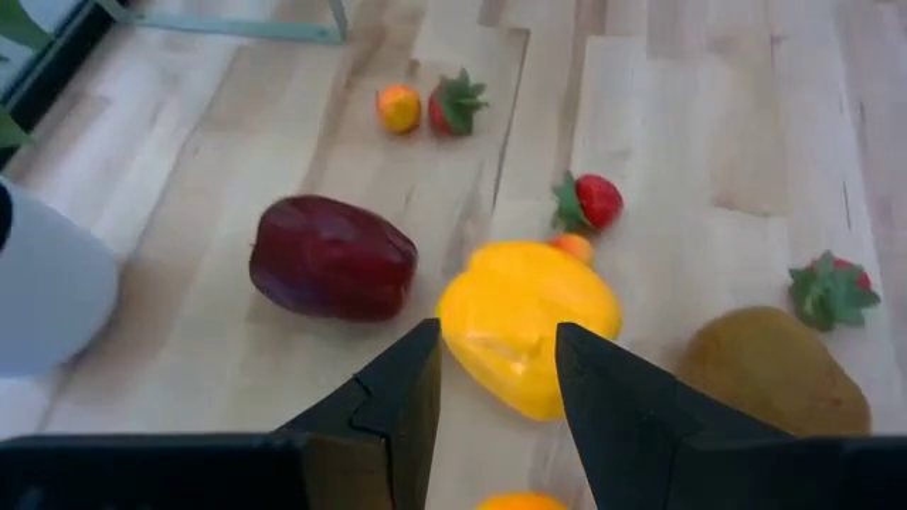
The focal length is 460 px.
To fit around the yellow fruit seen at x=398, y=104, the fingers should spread 3 centimetres.
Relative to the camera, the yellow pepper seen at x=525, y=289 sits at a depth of 20 centimetres.
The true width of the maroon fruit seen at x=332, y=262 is 8 centimetres.
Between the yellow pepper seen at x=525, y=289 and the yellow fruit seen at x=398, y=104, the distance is 17 centimetres.
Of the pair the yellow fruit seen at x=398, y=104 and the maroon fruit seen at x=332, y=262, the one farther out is the yellow fruit.
